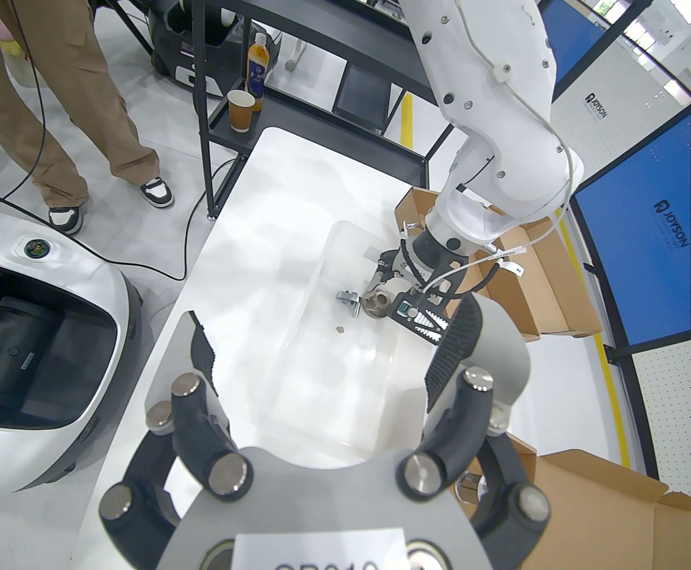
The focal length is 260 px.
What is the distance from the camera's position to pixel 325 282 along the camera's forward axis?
0.43 meters

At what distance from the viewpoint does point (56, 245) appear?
19.61 inches

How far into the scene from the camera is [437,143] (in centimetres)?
107.1

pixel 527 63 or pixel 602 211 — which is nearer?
pixel 527 63

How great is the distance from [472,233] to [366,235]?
239 mm

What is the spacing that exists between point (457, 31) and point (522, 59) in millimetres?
50

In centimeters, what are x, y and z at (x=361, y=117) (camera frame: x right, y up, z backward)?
(11.1, 81.6, -126.5)

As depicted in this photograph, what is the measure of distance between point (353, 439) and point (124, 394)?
76.3 centimetres

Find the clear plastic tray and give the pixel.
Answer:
[345,399]

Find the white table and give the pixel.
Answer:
(252, 179)

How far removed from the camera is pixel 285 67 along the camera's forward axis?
140.4 centimetres

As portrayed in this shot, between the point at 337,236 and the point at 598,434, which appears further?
the point at 598,434

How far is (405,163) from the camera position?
3.101 ft

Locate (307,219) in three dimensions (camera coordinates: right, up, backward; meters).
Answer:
(-0.059, 0.108, -0.463)

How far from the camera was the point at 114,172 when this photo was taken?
858 millimetres

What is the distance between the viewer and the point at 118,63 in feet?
3.62

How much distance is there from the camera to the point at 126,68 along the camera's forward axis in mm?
1111

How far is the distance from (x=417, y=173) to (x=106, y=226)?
1148 millimetres

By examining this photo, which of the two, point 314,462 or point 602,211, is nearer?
point 314,462
